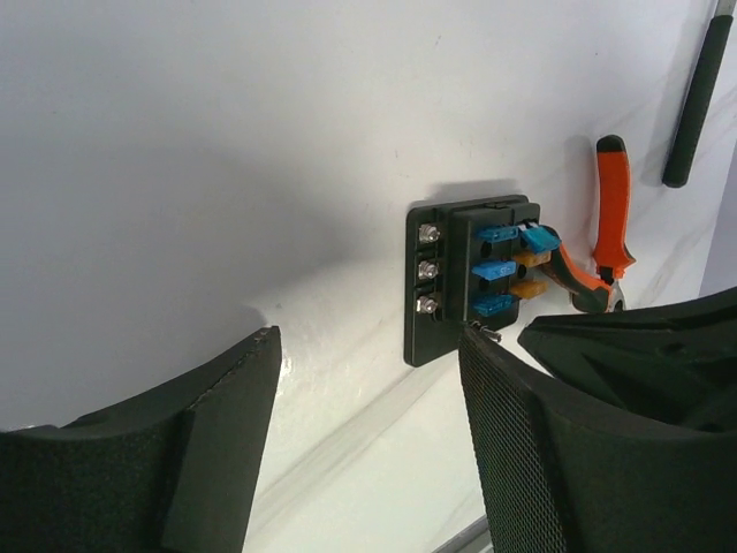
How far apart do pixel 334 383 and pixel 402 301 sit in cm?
4.5

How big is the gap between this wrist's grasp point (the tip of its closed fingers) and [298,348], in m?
0.02

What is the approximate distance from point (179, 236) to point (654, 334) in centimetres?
18.8

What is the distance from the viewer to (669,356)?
0.17 metres

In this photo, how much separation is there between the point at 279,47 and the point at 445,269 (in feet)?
0.35

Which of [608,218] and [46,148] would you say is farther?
[608,218]

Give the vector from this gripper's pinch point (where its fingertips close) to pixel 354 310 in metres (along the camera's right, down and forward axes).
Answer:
(0.000, -0.005, 0.027)

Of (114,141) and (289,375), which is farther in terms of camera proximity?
(289,375)

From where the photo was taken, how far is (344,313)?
17.4 cm

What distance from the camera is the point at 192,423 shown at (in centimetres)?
8.1

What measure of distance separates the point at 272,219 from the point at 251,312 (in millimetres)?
31

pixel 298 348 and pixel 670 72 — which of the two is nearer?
pixel 298 348

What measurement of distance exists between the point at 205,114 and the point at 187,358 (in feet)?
0.23

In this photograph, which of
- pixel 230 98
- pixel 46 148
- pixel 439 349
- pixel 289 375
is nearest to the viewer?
pixel 46 148

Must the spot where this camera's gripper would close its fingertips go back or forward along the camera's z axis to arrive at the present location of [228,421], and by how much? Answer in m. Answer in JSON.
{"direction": "back", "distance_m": 0.049}

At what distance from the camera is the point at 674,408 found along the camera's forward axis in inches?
7.30

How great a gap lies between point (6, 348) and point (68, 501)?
0.242 ft

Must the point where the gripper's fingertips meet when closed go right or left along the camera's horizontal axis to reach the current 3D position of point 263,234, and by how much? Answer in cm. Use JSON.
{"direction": "left", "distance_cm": 2.8}

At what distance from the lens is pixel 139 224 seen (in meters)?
0.12

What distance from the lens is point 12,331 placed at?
0.11 m

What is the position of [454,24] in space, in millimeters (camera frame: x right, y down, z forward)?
(34, -101, 178)

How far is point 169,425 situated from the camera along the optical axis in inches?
2.87

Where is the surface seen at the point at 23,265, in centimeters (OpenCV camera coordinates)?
(-8.2, -0.3, 10.5)

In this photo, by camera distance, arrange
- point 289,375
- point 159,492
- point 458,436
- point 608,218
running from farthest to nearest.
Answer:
1. point 608,218
2. point 458,436
3. point 289,375
4. point 159,492

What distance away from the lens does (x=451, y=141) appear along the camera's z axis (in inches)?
7.59

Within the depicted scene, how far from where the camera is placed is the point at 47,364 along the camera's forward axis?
0.370 feet

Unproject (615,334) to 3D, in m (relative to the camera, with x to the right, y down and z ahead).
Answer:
(0.111, 0.025, 0.202)
